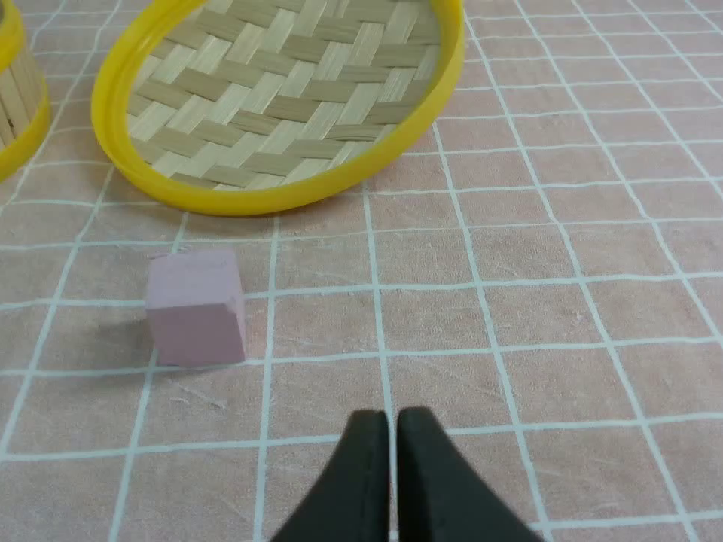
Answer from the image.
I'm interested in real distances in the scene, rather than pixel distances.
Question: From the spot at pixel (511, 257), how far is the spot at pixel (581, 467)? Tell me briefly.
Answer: Best guess: 11.9 centimeters.

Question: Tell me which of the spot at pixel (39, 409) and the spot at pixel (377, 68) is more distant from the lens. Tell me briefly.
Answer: The more distant is the spot at pixel (377, 68).

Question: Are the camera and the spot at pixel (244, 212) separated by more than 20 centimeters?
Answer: Yes.

